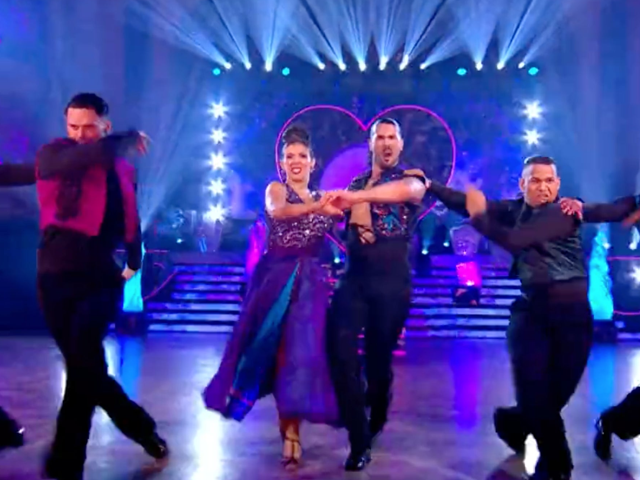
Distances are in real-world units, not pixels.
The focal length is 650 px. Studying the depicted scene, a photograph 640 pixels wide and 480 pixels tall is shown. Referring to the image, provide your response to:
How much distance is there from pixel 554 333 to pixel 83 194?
216 cm

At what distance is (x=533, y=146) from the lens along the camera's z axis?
16841 millimetres

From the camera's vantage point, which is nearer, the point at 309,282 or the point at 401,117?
the point at 309,282

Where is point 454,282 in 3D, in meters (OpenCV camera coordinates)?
(2.47, 0.77, 11.83)

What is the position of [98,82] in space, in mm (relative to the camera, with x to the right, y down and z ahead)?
(-4589, -3274, 13742)

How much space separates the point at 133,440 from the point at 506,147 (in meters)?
15.4

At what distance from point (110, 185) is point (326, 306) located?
119cm

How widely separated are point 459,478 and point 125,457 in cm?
165

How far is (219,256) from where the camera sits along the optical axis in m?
12.9

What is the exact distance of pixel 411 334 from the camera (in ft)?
34.5

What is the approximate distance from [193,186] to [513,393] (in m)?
13.1

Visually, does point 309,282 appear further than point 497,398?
No

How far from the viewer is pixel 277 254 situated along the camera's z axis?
3369 millimetres

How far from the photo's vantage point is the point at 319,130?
1727cm

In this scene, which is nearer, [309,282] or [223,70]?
[309,282]

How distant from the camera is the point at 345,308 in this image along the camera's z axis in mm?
3220

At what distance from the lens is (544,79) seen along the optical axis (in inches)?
663

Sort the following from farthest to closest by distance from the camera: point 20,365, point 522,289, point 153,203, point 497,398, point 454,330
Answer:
point 153,203
point 454,330
point 20,365
point 497,398
point 522,289

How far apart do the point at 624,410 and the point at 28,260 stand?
10121 millimetres

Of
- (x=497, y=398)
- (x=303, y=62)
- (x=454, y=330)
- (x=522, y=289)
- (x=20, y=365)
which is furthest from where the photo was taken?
(x=303, y=62)

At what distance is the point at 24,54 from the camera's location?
12434mm

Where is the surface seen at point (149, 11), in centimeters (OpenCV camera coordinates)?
(-371, -498, 1435)

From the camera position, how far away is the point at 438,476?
9.69 feet
